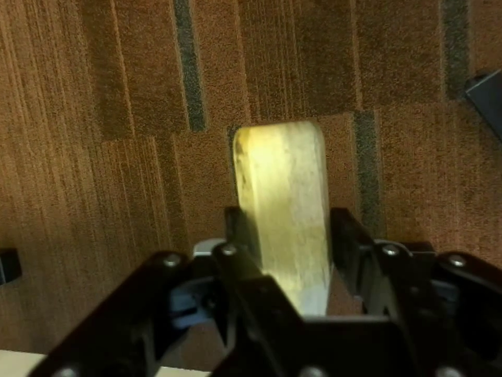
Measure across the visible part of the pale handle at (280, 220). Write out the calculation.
Real size ≈ 3.2 cm
Edges: (247, 223), (328, 217)
Size in the image = √((328 − 247)² + (223 − 217)²) = 81 px
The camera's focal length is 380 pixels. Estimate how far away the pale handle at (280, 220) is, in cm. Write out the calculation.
Depth = focal length × real size ÷ size in the image = 380 × 3.2 ÷ 81 = 15.0 cm
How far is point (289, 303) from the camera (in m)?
0.09
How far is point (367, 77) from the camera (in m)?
0.89
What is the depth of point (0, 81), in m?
1.24
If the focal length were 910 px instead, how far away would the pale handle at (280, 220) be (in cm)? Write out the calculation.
Depth = focal length × real size ÷ size in the image = 910 × 3.2 ÷ 81 = 36.0 cm
